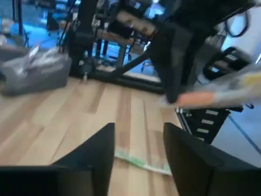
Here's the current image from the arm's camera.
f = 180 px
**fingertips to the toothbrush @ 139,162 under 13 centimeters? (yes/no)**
No.

